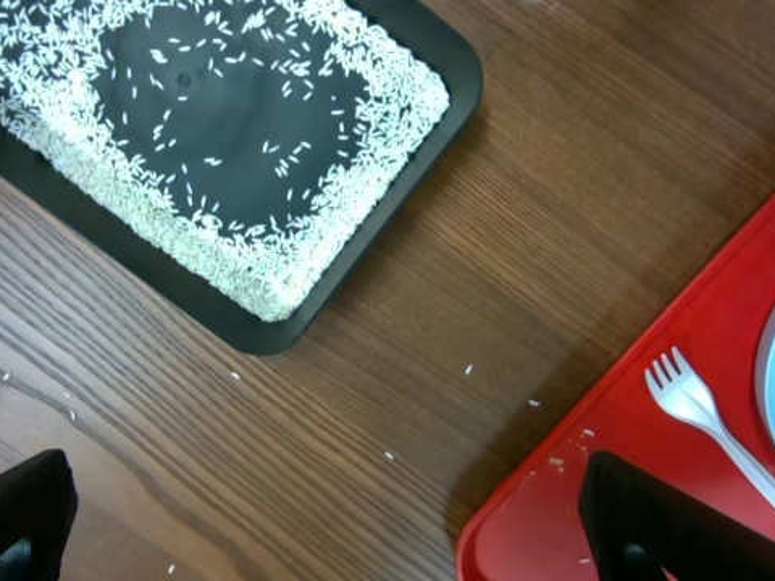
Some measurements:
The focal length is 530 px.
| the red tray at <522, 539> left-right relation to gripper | right |
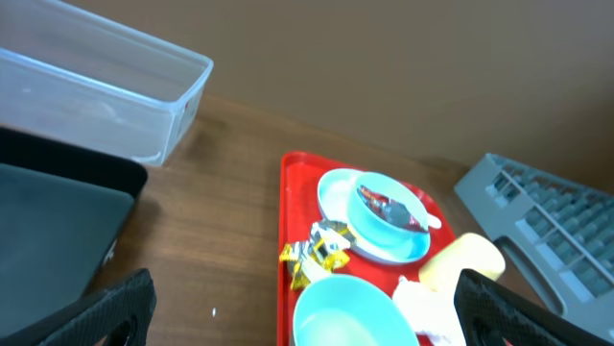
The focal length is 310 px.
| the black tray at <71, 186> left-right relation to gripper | left |
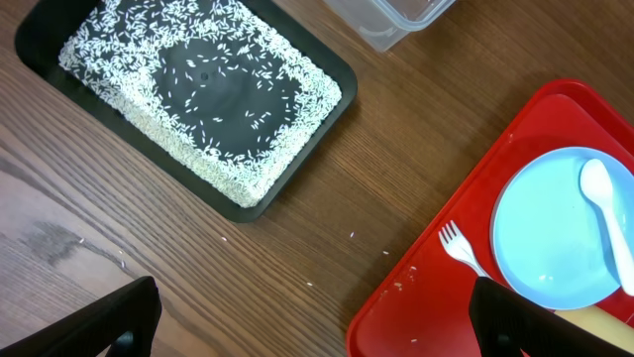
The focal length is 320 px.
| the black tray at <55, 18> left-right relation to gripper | left |
